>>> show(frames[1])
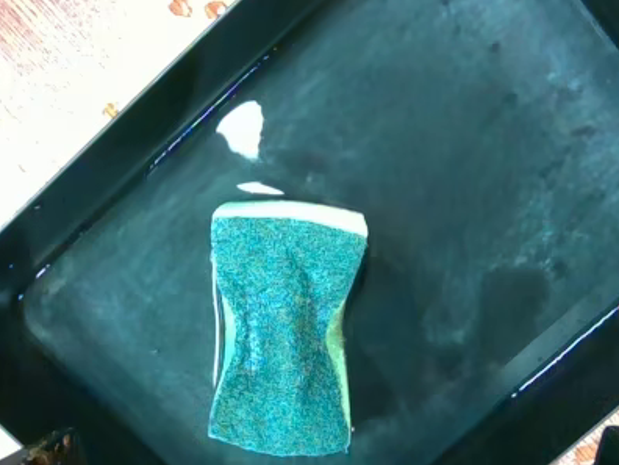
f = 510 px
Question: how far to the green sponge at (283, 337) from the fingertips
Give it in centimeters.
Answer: 7.9 cm.

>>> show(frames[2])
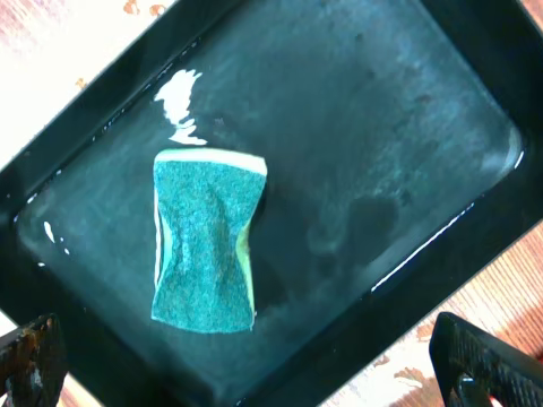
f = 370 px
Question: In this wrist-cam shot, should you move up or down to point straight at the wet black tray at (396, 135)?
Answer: Up.

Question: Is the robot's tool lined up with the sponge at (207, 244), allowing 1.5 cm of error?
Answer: No.

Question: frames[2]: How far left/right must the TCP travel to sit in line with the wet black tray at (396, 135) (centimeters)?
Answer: 8.3 cm right.

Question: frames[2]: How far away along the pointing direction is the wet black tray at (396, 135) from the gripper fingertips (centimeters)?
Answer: 13.2 cm.

